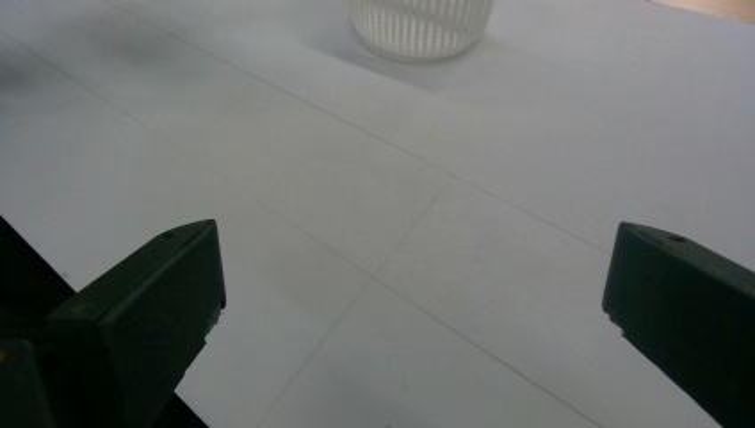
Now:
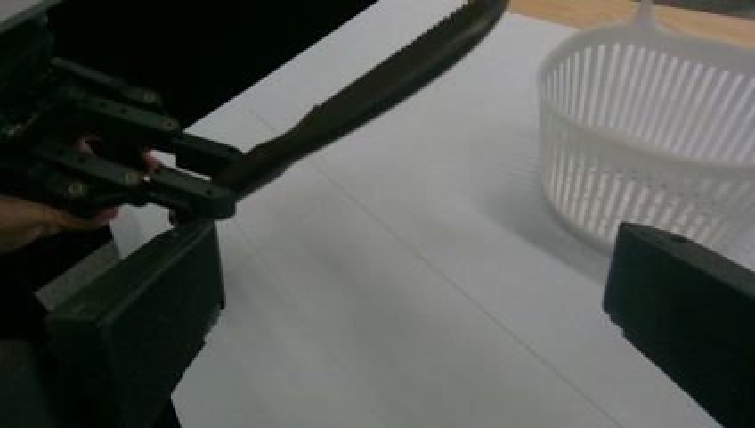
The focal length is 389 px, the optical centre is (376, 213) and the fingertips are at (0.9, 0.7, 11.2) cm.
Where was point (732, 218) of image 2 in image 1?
[459, 30]
